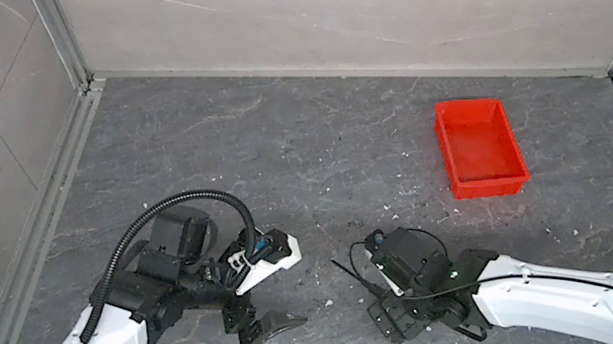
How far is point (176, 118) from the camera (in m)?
1.157
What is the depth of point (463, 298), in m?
0.624
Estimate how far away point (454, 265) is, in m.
0.663
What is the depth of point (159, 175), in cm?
107.3
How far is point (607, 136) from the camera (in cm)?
113.6
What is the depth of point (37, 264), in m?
0.968
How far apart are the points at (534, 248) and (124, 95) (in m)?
0.868
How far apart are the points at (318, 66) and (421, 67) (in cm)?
23.1
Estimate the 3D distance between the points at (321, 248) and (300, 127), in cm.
27.6
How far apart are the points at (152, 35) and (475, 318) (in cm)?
87.8
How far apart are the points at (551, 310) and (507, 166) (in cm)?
54.7
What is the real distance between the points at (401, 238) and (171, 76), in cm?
73.1
